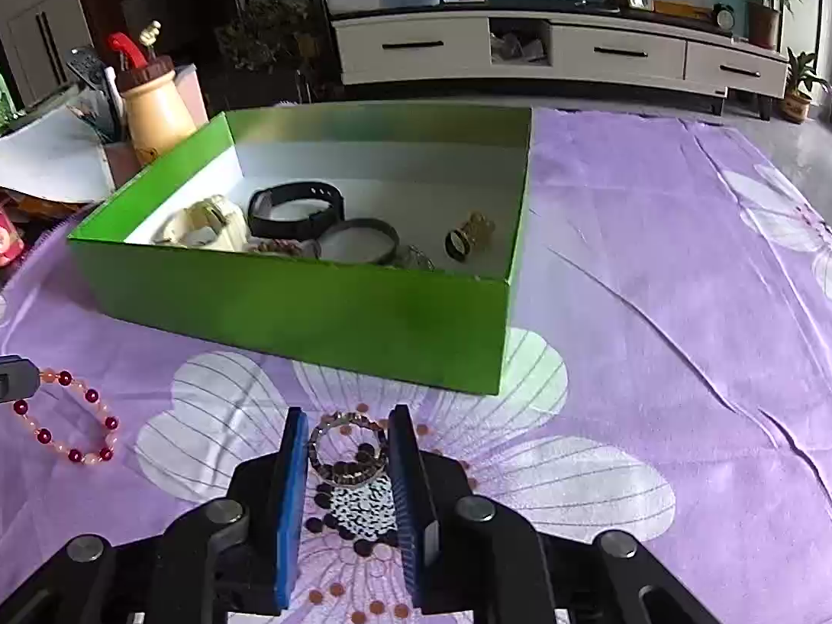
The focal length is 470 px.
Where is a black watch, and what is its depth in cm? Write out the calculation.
Pixel: (309, 227)
Edges: (247, 210), (343, 210)
Apparent size = 343 − 247 = 96 px
True size ≈ 7.1 cm
Depth = focal length × true size ÷ apparent size = 470 × 7.1 ÷ 96 = 34.8 cm
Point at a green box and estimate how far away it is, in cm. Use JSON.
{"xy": [419, 165], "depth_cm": 37.1}
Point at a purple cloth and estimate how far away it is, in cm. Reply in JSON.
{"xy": [711, 389], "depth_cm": 19.2}
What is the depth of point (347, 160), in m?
0.394
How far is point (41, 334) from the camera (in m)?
0.316
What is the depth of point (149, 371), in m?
0.271
